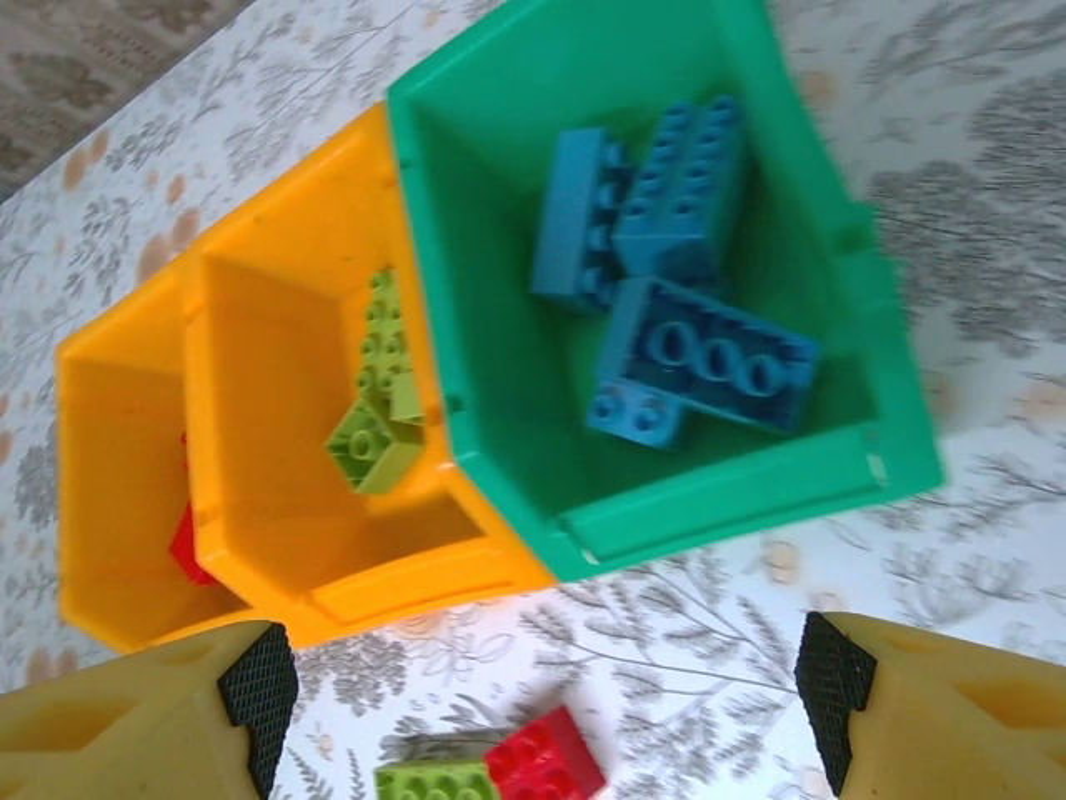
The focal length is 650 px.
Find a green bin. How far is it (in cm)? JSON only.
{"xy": [500, 334], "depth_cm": 22.1}
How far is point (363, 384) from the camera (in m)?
0.308
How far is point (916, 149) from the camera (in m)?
0.212
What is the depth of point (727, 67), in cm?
23.9
